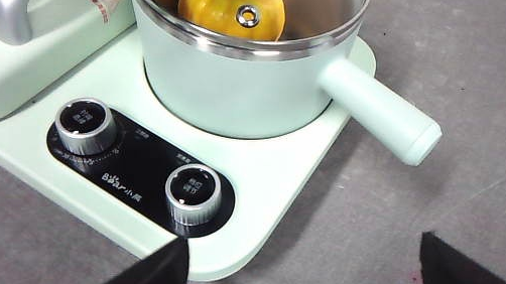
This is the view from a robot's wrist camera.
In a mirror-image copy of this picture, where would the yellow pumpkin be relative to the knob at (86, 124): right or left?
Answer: Left
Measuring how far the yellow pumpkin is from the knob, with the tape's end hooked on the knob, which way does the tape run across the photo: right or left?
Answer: Right
